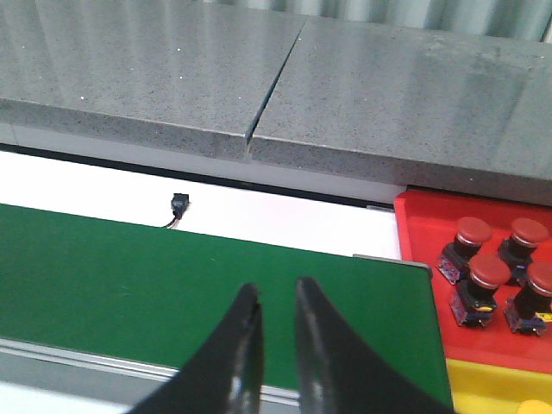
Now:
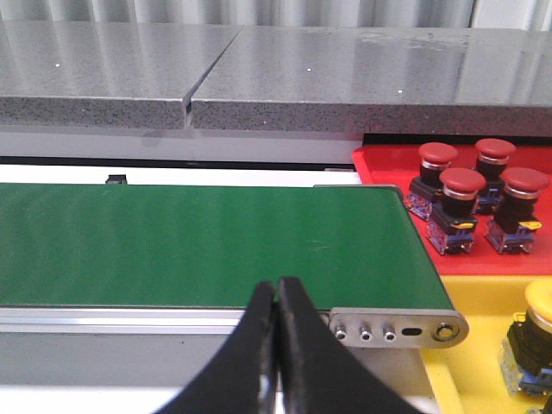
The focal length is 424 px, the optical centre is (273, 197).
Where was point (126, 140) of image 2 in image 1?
[190, 158]
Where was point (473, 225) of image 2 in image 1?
[491, 309]
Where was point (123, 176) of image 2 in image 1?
[186, 196]
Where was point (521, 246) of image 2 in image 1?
[534, 329]
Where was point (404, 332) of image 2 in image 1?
out of view
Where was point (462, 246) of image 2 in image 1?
[480, 321]
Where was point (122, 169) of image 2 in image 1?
[183, 183]
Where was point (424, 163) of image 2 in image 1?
[459, 236]
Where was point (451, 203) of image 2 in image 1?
[475, 286]
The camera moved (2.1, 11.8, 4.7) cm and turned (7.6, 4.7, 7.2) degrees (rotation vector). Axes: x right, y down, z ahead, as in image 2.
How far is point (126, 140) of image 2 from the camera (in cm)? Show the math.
Same point in image 1: (190, 158)
Lens distortion: small
Corrected for the turn = (190, 158) rotated by (-7.6, -4.7, -7.2) degrees = (153, 227)
Parallax in y = 227 - 140 = 87 px
Pixels from centre = 227 - 197 = 30 px
Depth = (focal length * move down - pixels from centre * move ahead) / parallax = (424 * 11.8 - 30 * 4.7) / 87 = (5003.2 - 141) / 87 = 4862.2 / 87 = 55.9 cm
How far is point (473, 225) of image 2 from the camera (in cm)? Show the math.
Same point in image 1: (491, 309)
Lens distortion: small
Corrected for the turn = (491, 309) rotated by (-7.6, -4.7, -7.2) degrees = (472, 339)
Parallax in y = 339 - 225 = 114 px
Pixels from centre = 339 - 197 = 142 px
Depth = (focal length * move down - pixels from centre * move ahead) / parallax = (424 * 11.8 - 142 * 4.7) / 114 = (5003.2 - 667.4) / 114 = 4335.8 / 114 = 38.0 cm
